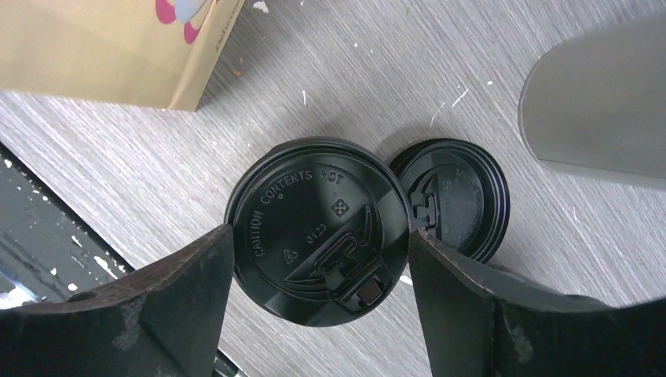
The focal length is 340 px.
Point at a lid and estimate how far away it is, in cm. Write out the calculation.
Position in the image: (317, 219)
Opposite edges: (311, 137), (323, 325)
Apparent size = sqrt((323 - 311)^2 + (325 - 137)^2) = 188 px
Physical size: about 8.3 cm
Distance from the camera = focal length * physical size / apparent size = 340 * 8.3 / 188 = 15.0 cm
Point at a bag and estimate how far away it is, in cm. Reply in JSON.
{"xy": [126, 51], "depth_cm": 11.0}
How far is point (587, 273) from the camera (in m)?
0.29
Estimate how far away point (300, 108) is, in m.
0.24
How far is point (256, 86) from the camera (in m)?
0.23
